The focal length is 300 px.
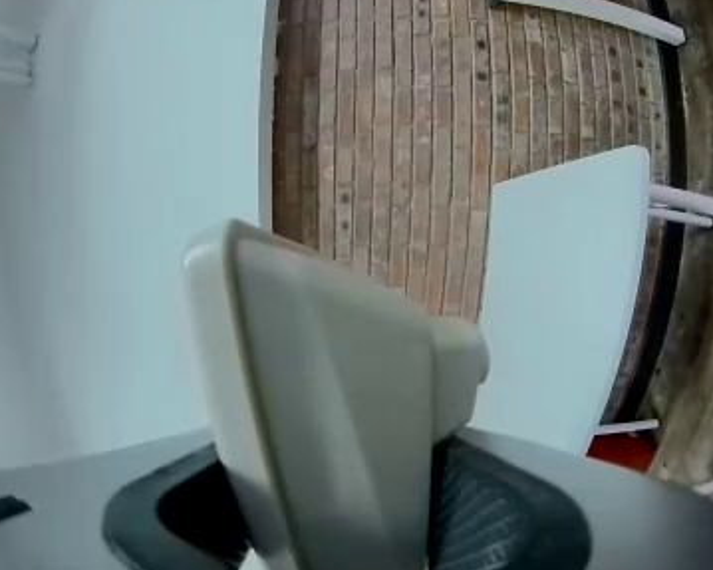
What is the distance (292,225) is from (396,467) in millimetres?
903

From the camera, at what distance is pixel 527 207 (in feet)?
1.91

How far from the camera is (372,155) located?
0.83 metres

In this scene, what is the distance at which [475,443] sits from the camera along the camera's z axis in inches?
2.93

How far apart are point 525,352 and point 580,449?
24.7 centimetres

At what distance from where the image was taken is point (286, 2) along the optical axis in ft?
2.39

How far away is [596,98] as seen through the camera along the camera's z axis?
67.9 cm

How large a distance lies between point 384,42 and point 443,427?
100.6 cm

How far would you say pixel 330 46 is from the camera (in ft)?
2.49

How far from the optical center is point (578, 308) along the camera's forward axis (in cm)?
40.6

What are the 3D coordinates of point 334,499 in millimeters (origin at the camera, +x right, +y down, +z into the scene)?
(-5, 51, 64)

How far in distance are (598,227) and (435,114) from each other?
602 mm

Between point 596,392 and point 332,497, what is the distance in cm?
46.4

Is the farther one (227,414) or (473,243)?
(473,243)

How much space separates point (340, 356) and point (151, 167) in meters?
1.05

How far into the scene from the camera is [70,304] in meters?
0.99

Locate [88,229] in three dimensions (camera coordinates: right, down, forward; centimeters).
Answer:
(-100.9, -19.7, 88.7)

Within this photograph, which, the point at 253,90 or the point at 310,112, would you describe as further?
the point at 310,112

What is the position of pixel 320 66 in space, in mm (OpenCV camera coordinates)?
(-107, -665, 779)

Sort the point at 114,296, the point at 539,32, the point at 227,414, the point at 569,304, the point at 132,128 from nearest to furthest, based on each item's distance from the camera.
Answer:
1. the point at 227,414
2. the point at 569,304
3. the point at 539,32
4. the point at 132,128
5. the point at 114,296

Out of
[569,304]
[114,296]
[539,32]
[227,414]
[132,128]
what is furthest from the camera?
[114,296]

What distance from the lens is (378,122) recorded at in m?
0.80

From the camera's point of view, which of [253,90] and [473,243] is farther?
[473,243]
